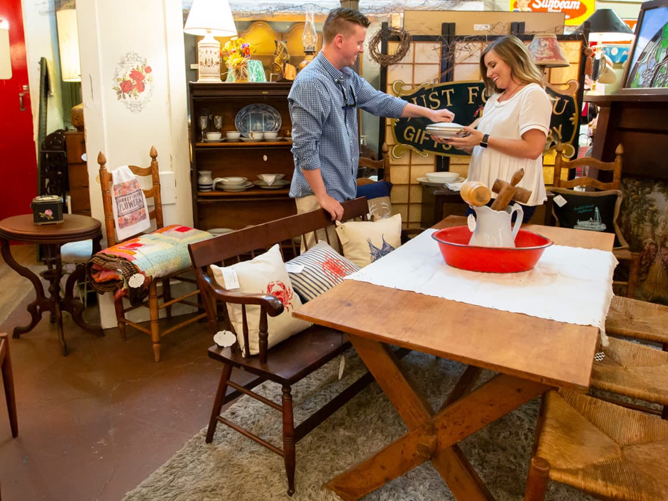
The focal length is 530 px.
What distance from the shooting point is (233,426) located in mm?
2112

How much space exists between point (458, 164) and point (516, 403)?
310 cm

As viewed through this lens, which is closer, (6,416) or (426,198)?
(6,416)

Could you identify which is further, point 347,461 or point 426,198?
point 426,198

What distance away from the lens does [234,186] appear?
12.2ft

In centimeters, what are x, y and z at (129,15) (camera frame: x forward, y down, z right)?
(310, -147, -128)

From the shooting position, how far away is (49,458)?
2.16 metres

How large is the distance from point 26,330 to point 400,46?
325 cm

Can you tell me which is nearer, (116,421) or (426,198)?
(116,421)

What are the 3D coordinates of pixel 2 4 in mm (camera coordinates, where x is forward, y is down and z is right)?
(4313, -2203, -2970)

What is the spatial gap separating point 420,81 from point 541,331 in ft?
9.95

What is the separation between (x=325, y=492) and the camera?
2.03 metres

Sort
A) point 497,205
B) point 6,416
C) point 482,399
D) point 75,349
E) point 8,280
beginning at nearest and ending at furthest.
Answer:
point 482,399, point 497,205, point 6,416, point 75,349, point 8,280

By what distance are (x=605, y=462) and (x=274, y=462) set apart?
1189 millimetres

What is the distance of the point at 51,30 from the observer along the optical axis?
4.23 m

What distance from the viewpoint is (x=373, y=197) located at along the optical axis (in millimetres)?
3356

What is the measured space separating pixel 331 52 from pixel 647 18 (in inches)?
92.1

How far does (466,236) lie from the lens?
2204 mm

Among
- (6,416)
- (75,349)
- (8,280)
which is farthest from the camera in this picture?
(8,280)

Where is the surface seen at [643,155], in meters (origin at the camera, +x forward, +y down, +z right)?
(3.63, -0.63, 1.99)

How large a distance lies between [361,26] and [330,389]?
1.79m

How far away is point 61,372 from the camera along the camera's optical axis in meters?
2.80

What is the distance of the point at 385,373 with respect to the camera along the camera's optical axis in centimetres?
176
